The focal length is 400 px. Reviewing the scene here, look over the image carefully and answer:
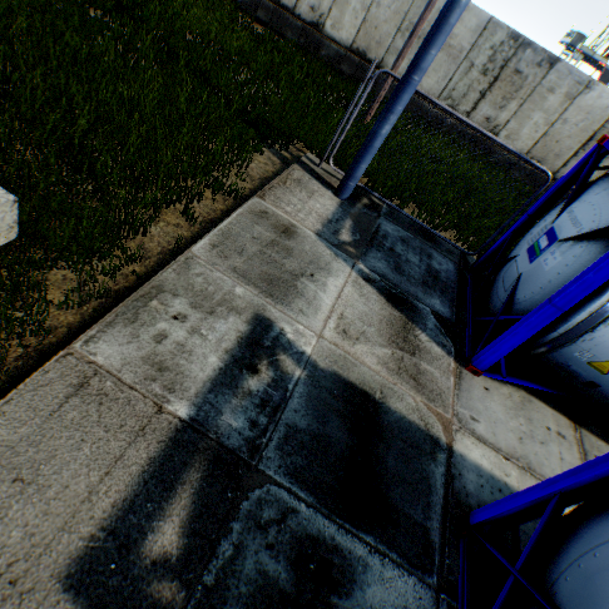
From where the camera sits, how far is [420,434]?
4.72m

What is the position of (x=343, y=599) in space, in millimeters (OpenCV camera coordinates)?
(299, 2297, 3246)

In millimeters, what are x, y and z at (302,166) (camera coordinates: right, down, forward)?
(-55, -2802, 7970)

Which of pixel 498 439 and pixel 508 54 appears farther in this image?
pixel 508 54

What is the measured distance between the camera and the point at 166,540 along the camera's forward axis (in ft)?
9.67

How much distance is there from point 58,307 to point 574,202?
273 inches

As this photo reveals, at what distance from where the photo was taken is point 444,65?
44.6 feet

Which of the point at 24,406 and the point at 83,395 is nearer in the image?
the point at 24,406

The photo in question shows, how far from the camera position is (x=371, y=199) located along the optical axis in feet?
27.4

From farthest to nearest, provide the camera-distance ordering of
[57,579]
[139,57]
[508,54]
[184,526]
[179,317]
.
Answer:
[508,54], [139,57], [179,317], [184,526], [57,579]

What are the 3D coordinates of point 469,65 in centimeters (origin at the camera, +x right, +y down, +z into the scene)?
(551, -805, 1337)

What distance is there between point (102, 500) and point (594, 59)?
268ft

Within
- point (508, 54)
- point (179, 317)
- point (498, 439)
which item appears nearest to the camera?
point (179, 317)

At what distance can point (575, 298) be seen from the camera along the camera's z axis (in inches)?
190

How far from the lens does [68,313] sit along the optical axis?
390 cm

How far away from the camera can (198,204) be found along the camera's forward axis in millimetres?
5956

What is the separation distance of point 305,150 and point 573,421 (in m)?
7.14

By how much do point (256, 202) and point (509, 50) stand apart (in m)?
11.8

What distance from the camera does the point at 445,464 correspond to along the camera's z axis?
4604 mm

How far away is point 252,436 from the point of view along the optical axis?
12.3ft

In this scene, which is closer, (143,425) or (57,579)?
(57,579)

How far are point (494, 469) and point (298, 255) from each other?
145 inches

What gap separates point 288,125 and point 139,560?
862 cm
